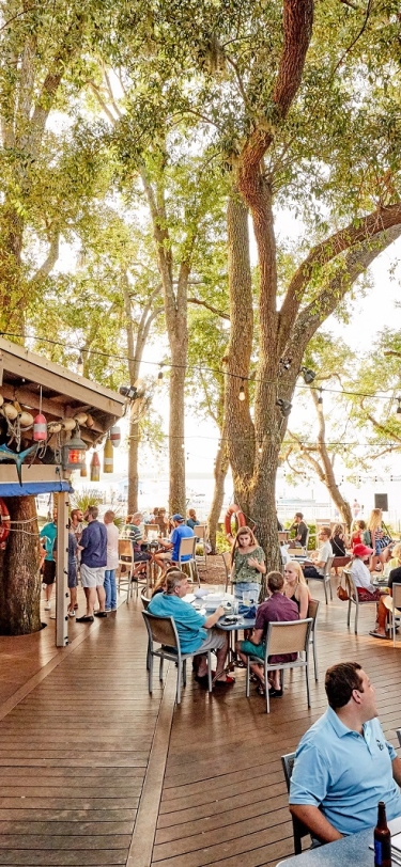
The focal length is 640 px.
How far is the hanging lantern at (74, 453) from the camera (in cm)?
700.8
